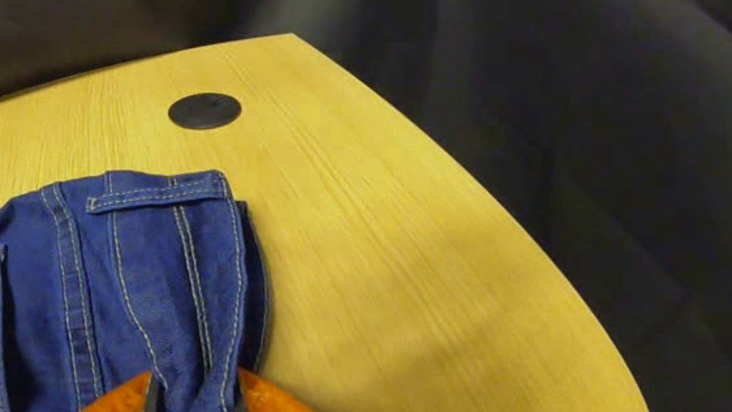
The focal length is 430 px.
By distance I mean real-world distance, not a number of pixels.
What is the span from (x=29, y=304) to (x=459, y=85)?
532mm

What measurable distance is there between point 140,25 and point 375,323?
0.366m

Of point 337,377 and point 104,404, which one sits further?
point 337,377

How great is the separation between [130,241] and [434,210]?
0.158 meters

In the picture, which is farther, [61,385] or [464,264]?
[464,264]

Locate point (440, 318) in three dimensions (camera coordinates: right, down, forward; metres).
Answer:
(0.037, 0.055, 0.181)

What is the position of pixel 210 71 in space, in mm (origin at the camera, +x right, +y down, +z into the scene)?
(-129, -137, 333)

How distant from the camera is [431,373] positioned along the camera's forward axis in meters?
0.159

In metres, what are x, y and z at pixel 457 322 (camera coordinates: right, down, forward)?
(0.045, 0.057, 0.180)

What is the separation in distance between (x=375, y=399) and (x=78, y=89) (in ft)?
1.174

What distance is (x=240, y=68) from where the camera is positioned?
0.342m

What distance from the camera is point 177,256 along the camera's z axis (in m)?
0.147

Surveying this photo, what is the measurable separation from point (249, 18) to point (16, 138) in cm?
27.0

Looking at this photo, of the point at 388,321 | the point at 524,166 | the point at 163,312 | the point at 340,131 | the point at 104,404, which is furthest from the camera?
the point at 524,166

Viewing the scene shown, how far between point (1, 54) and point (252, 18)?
25.9 centimetres

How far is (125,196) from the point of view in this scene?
162 millimetres

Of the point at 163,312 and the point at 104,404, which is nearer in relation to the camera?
the point at 104,404

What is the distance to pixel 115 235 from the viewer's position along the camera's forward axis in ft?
0.477

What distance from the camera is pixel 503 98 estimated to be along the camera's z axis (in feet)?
1.681

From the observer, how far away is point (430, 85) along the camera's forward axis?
537mm

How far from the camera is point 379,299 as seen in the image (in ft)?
0.605

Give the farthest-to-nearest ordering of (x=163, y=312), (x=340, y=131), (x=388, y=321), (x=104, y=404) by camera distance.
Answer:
(x=340, y=131), (x=388, y=321), (x=163, y=312), (x=104, y=404)

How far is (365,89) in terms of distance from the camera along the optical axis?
13.15 inches
